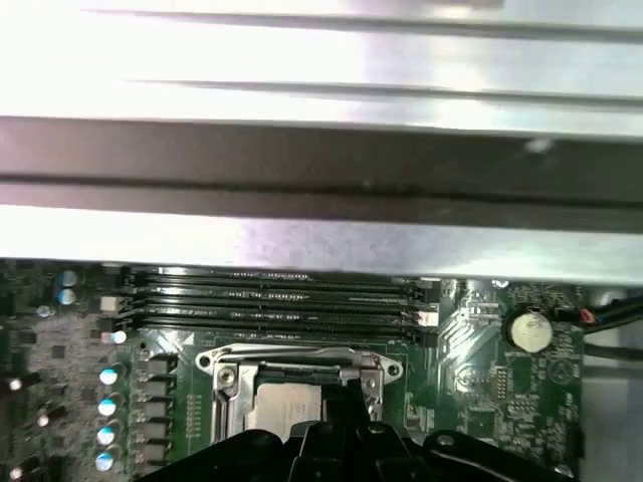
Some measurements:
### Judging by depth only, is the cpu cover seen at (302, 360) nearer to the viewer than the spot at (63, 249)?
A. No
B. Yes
A

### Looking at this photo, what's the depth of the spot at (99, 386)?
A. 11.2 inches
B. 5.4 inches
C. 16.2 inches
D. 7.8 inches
D

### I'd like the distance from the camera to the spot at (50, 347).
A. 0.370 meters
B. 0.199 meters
B

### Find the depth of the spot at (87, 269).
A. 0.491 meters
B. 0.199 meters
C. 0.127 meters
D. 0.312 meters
B

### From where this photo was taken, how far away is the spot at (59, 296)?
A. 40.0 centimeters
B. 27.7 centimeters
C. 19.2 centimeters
C

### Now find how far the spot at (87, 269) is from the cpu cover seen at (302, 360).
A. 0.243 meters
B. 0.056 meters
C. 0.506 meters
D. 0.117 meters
D

